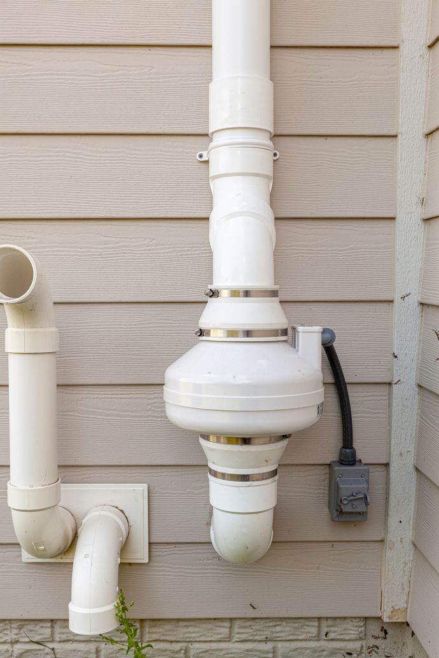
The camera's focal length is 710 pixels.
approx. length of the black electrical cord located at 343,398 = 0.28 m
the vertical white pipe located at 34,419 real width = 0.09 m
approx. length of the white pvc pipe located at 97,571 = 0.24 m
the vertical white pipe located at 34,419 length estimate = 0.25 m
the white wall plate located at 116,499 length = 0.27 m
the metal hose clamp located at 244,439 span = 0.16 m
